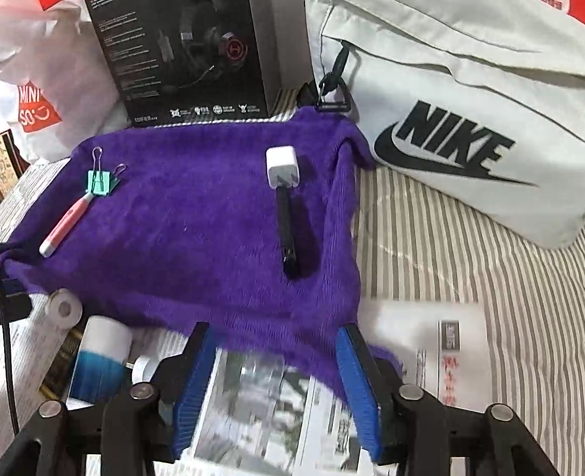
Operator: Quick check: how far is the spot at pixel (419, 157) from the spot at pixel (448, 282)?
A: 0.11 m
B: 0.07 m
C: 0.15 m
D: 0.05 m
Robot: A
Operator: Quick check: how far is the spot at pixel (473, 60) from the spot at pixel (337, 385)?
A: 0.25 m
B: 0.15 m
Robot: A
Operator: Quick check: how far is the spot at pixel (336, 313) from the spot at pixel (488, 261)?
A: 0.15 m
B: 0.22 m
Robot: A
